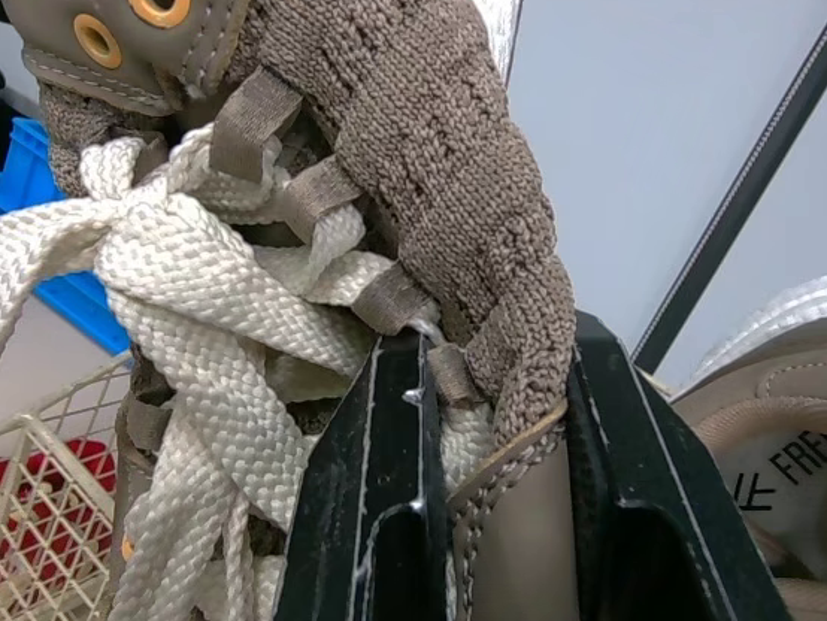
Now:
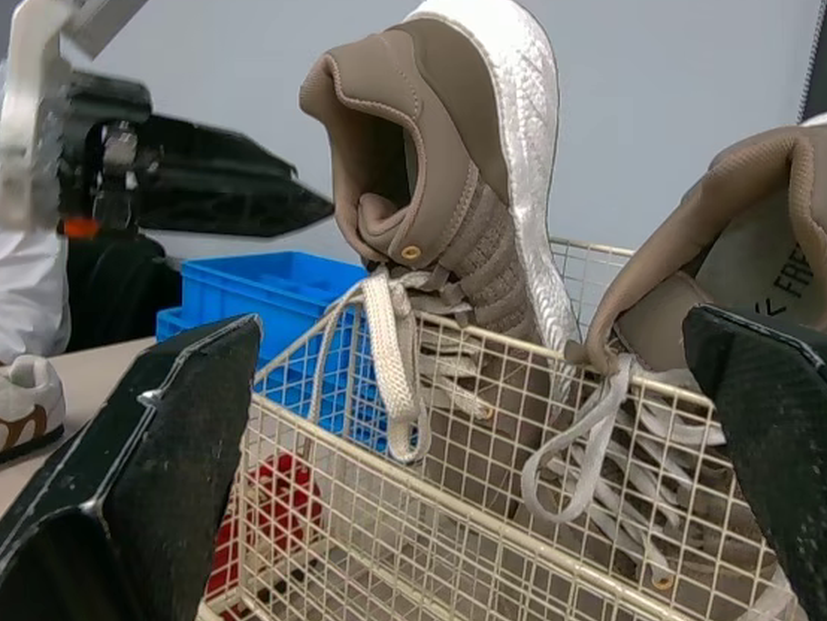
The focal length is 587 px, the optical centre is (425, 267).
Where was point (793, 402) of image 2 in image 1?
on the gripper
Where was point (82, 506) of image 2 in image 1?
on the gripper
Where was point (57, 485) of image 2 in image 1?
on the gripper
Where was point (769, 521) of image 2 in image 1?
on the gripper
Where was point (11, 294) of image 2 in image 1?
out of view
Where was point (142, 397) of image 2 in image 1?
on the gripper
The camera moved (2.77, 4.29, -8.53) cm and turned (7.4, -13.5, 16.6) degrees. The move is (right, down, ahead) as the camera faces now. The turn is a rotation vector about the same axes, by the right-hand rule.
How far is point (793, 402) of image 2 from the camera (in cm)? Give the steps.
Match in image 1: it moves with the camera, so can't triangulate
Depth by eye ≈ 7.4 cm
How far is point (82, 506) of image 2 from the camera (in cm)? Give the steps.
Match in image 1: it moves with the camera, so can't triangulate
Depth by eye ≈ 5.5 cm
